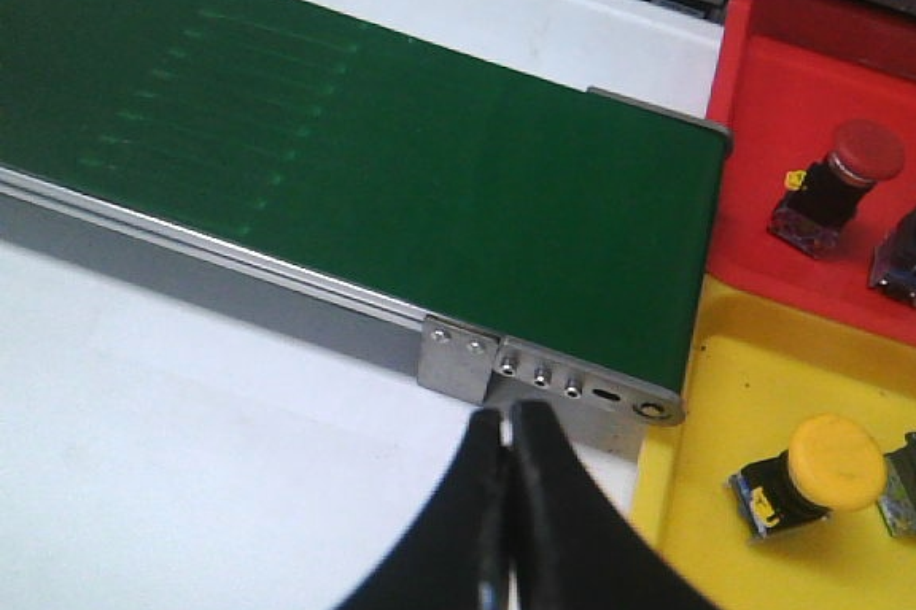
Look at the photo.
The lateral correction needed for the yellow tray at (795, 369) is to the right.
The axial distance from the jaws to the yellow tray at (795, 369) is 10 in.
